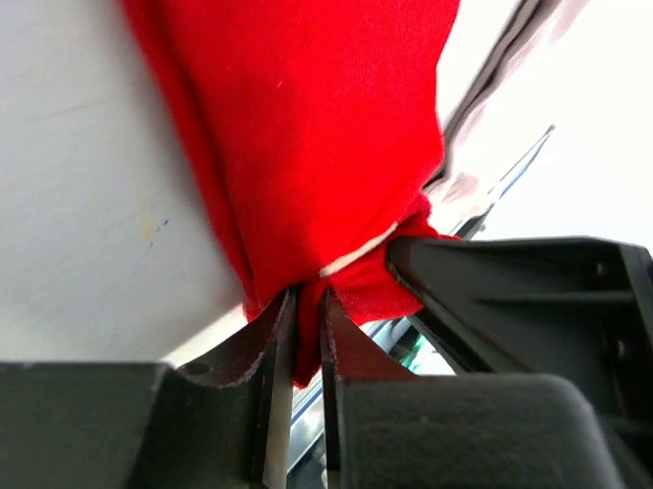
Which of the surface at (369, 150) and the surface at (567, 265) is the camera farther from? surface at (567, 265)
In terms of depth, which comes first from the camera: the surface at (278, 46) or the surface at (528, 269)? surface at (278, 46)
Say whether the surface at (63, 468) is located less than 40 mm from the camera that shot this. yes
